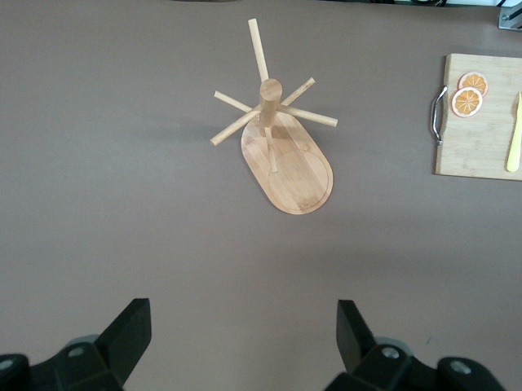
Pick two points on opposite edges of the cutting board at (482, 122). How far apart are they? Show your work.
Physical span: about 23.7 cm
Edge pixels: (478, 176), (487, 56)
Span in pixels = sqrt((487 - 478)^2 + (176 - 56)^2) = 120 px
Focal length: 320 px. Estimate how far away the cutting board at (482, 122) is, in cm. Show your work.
Distance = focal length * physical span / span in pixels = 320 * 23.7 / 120 = 63.2 cm
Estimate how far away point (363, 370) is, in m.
0.10
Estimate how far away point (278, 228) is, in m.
0.64
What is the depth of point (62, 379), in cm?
9.3
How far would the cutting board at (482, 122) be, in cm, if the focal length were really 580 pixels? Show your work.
Distance = focal length * physical span / span in pixels = 580 * 23.7 / 120 = 114.5 cm
